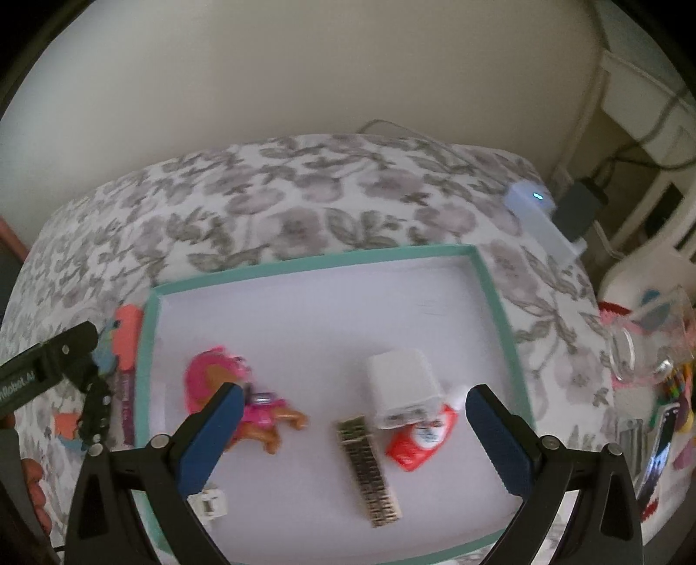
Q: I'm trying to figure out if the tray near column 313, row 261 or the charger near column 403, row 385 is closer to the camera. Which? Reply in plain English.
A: That's the charger.
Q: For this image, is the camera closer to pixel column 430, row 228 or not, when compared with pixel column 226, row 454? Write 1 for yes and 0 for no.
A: 0
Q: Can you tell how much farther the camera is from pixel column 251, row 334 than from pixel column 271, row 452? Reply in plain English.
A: By about 6.1 cm.
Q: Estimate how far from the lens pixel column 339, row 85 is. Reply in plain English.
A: Looks like 29.8 cm.
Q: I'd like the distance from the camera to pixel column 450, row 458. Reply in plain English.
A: Around 15.9 cm.
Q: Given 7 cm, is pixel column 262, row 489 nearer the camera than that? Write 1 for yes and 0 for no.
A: 0
